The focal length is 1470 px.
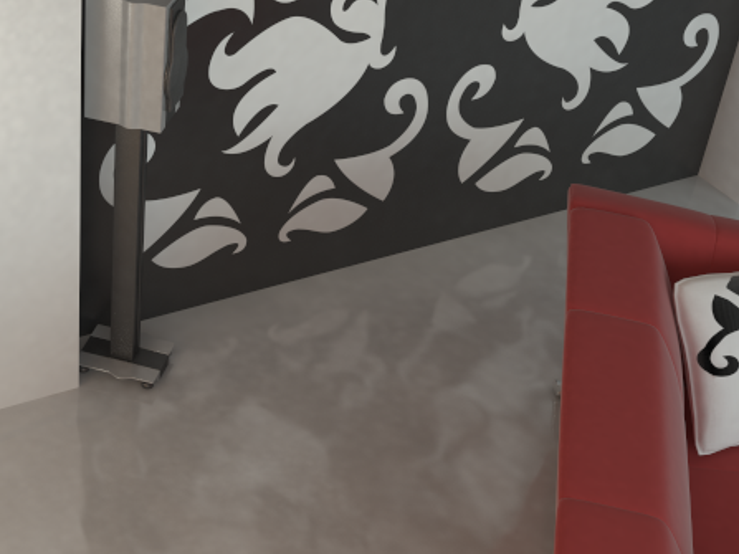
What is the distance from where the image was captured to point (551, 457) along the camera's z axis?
12.8ft

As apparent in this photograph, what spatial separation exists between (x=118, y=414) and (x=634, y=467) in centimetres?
154

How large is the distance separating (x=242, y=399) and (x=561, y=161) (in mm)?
1445

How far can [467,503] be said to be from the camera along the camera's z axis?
3.71 metres

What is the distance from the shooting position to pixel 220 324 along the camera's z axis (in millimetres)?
4175

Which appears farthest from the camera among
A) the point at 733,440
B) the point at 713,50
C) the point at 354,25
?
the point at 713,50

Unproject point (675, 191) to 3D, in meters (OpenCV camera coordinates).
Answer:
(1.03, -0.29, 5.10)

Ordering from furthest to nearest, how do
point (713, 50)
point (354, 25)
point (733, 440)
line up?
point (713, 50), point (354, 25), point (733, 440)

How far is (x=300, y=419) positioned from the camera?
12.8ft

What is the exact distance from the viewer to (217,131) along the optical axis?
3919 millimetres

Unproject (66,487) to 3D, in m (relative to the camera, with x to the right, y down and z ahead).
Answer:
(-0.75, 0.52, 3.56)

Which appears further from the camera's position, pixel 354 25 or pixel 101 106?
pixel 354 25

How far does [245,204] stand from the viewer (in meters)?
4.12

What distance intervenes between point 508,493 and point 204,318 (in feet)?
3.37

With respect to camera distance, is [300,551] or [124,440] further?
[124,440]

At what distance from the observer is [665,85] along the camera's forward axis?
4.84 meters

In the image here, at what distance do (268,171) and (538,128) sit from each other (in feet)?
3.17

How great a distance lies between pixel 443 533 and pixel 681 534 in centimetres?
94

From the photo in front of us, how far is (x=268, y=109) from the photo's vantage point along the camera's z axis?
398cm

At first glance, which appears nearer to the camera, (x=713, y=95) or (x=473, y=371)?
(x=473, y=371)

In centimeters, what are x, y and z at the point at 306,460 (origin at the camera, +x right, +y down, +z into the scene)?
(-16, 47, 376)

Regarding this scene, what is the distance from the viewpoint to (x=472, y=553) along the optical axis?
3569 mm

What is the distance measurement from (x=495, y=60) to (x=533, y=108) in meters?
0.27
